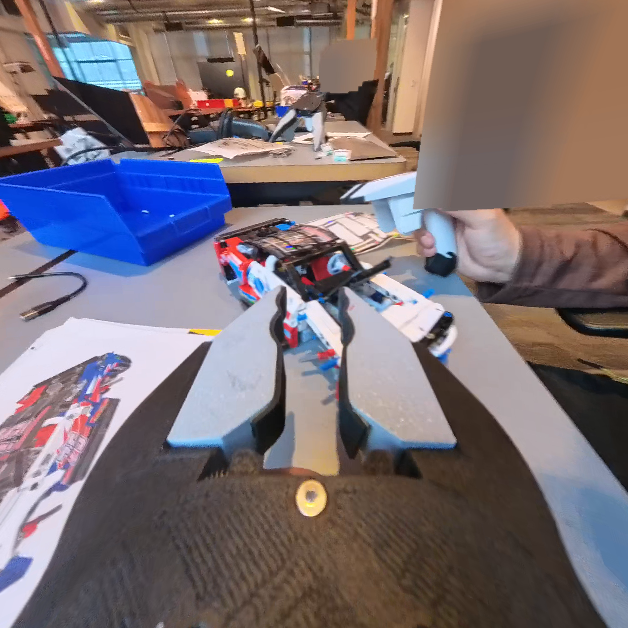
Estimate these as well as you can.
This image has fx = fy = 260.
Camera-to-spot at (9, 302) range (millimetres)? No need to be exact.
approx. 324 millimeters
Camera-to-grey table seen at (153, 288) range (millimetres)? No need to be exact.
approx. 338 millimeters
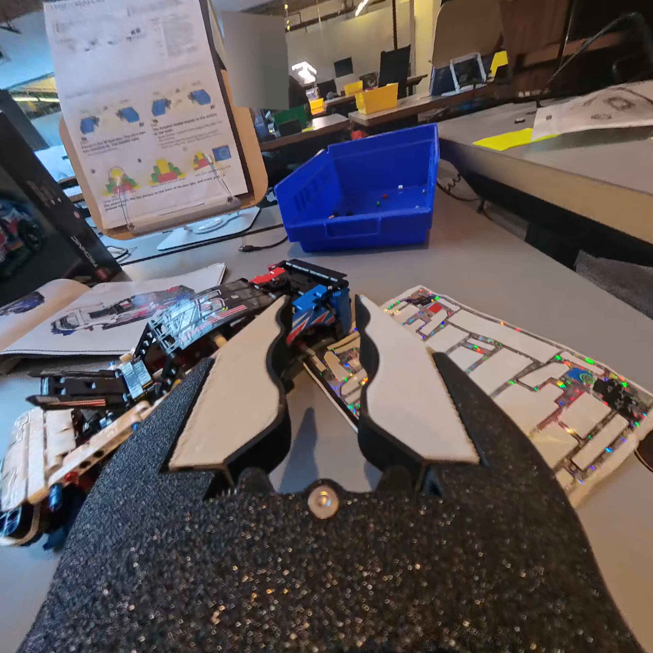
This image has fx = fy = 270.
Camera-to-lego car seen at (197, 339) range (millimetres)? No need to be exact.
approx. 197 millimeters
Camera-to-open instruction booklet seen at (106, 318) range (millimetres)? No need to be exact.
approx. 394 millimeters
